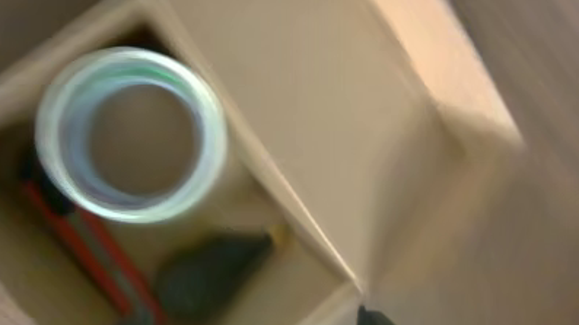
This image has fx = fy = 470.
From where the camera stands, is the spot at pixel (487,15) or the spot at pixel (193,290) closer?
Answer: The spot at pixel (193,290).
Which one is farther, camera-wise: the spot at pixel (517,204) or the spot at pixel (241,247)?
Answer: The spot at pixel (517,204).
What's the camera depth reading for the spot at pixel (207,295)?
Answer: 32.3 centimeters.
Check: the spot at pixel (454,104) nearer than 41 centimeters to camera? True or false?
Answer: True.
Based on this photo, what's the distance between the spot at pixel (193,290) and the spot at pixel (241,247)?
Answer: 4.5 centimeters.
